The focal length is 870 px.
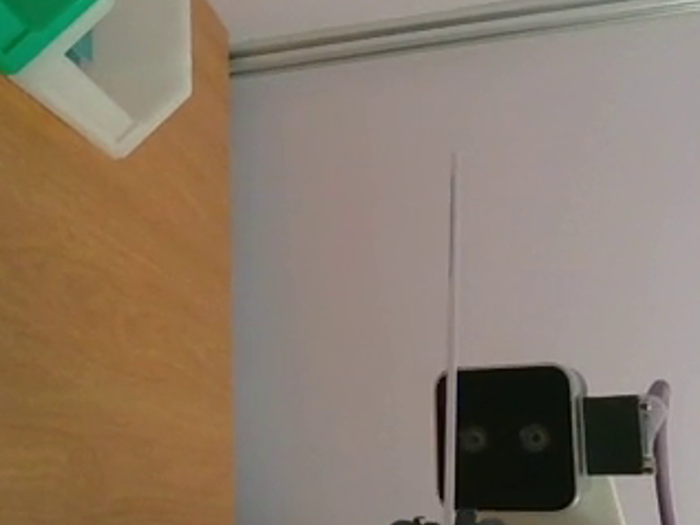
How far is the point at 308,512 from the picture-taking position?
80.6 centimetres

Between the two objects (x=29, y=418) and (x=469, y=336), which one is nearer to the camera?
(x=29, y=418)

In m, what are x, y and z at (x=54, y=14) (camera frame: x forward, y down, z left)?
(0.475, -0.132, 0.155)

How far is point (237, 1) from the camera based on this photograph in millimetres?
897

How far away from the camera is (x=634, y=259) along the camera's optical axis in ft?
2.661

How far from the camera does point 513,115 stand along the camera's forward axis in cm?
88.5

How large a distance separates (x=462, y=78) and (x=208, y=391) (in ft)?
1.367

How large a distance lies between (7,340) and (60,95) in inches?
5.64

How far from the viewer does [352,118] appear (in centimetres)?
92.7

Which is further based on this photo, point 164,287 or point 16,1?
point 164,287

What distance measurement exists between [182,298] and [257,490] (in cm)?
20.8

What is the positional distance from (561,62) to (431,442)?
41.3 centimetres

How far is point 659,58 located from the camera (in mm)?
863

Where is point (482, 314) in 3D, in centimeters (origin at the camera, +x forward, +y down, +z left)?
(83.0, 5.0, -12.9)

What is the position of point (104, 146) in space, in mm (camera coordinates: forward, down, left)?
(581, -76, 158)

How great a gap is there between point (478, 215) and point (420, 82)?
16.5 cm

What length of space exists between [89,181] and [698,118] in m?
0.579

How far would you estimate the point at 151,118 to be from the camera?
0.585m

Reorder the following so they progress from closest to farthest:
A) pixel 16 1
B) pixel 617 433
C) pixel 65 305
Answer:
pixel 617 433
pixel 16 1
pixel 65 305

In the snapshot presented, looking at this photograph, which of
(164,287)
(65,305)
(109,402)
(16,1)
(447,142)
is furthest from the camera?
(447,142)

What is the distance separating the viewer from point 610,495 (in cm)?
23.7

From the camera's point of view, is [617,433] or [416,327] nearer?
[617,433]

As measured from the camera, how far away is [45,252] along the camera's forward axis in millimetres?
545
